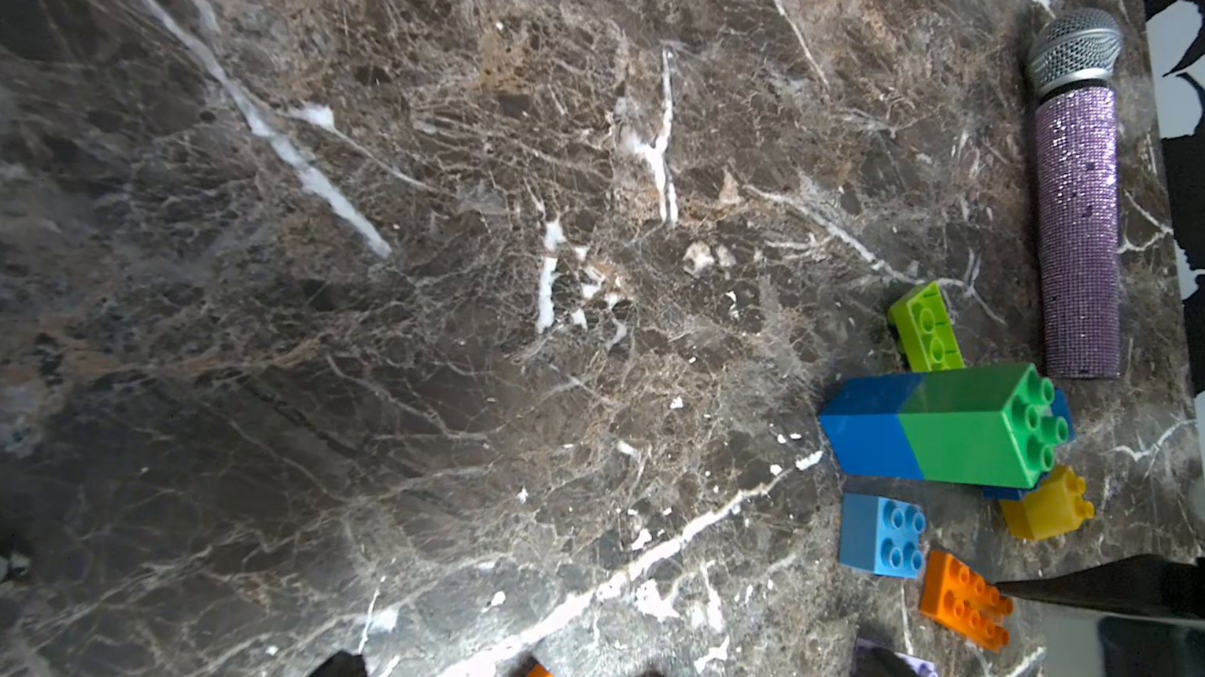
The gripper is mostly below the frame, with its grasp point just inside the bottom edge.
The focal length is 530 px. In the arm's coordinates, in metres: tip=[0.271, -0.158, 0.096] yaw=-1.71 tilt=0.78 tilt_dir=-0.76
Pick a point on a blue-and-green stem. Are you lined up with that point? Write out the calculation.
Blue-and-green stem: at (947, 424)
Where the gripper would land, going straight down: (468, 577)
Offset right in the image ≈ 0.167 m
Offset up in the image ≈ 0.046 m
Image right, in the arm's axes = (cos(yaw), sin(yaw)) = (cos(-1.71), sin(-1.71)) = (-0.139, -0.990)
Image up, in the arm's axes = (-sin(yaw), cos(yaw)) = (0.990, -0.139)
Move = offset right × image right + offset up × image up = 0.167 × (-0.139, -0.990) + 0.046 × (0.990, -0.139) = (0.022, -0.172) m
Goal = tip + move = (0.271, -0.158) + (0.022, -0.172) = (0.293, -0.330) m
Distance to move = √(0.022² + (-0.172)²) = 0.173 m
Lined up (within 0.02 m)? 0.173 ≥ 0.02, so no
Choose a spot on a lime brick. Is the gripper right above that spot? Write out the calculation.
Lime brick: at (926, 326)
Where the gripper would land, going straight down: (468, 577)
Offset right in the image ≈ 0.243 m
Offset up in the image ≈ 0.099 m
Image right, in the arm's axes = (cos(yaw), sin(yaw)) = (cos(-1.71), sin(-1.71)) = (-0.139, -0.990)
Image up, in the arm's axes = (-sin(yaw), cos(yaw)) = (0.990, -0.139)
Move = offset right × image right + offset up × image up = 0.243 × (-0.139, -0.990) + 0.099 × (0.990, -0.139) = (0.064, -0.254) m
Goal = tip + move = (0.271, -0.158) + (0.064, -0.254) = (0.335, -0.412) m
Distance to move = √(0.064² + (-0.254)²) = 0.262 m
Lined up (within 0.02 m)? 0.262 ≥ 0.02, so no
